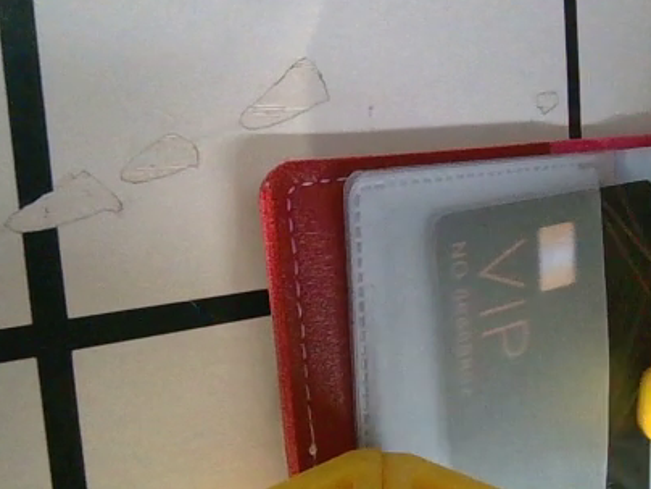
Operator: At what distance from the camera does the spot at pixel (271, 68) appear (inches)?
Robot: The range from the camera to the spot at pixel (271, 68) is 3.6 in.
Operator: The spot at pixel (52, 94) or the spot at pixel (518, 397), which one's closer?
Robot: Of the spot at pixel (518, 397) and the spot at pixel (52, 94), the camera is closer to the spot at pixel (52, 94).
Operator: the depth at the table @ (176, 25) (inches)?
Robot: The camera sees the table @ (176, 25) at a depth of 3.4 in.
Operator: The spot at pixel (624, 129) nearer to the lens than the spot at pixel (547, 158)?
Robot: Nope.
Operator: From the spot at pixel (326, 397), how far is the spot at pixel (518, 397) (inches)?
Robot: The distance separating the spot at pixel (326, 397) and the spot at pixel (518, 397) is roughly 1.4 in.
